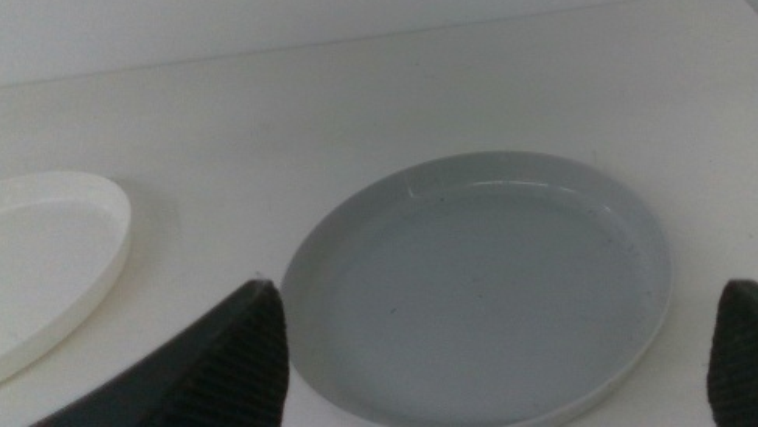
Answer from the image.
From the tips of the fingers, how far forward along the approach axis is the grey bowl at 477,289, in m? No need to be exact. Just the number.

0.20

